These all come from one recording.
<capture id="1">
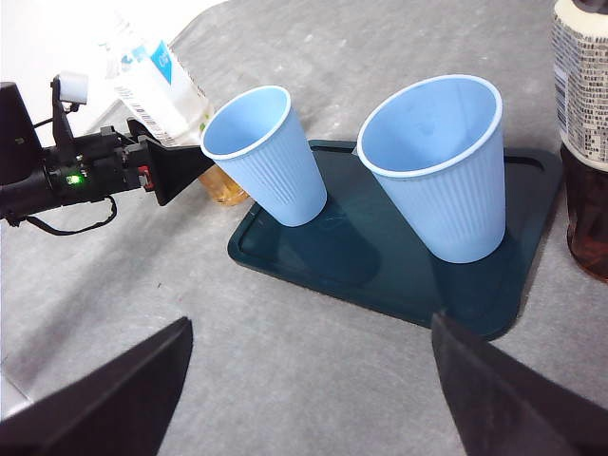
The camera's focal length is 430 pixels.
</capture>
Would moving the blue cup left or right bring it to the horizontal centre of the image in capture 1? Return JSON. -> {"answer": "left"}
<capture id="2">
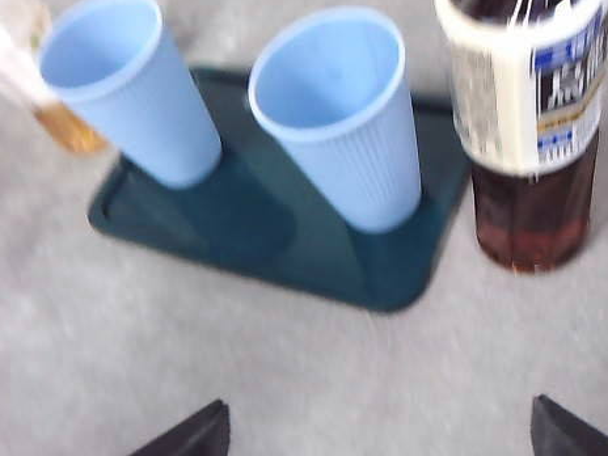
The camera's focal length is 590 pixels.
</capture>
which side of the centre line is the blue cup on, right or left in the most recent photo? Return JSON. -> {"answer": "left"}
